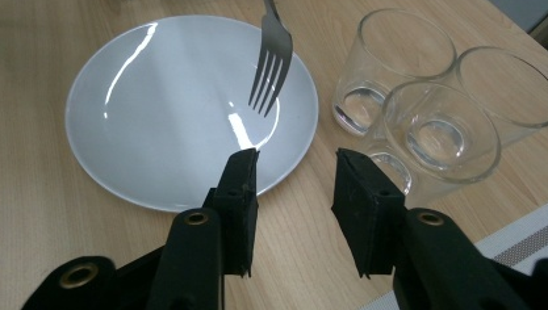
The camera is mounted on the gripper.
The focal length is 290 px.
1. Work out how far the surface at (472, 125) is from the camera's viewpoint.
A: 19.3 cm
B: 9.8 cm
A
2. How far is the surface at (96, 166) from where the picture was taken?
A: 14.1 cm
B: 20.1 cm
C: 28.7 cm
B
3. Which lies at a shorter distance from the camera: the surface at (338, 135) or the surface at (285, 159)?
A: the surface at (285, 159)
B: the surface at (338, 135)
A
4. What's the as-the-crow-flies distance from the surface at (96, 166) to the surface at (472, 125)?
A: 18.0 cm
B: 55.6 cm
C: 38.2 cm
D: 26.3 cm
D
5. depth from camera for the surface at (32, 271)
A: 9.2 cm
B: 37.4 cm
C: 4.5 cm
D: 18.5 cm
D
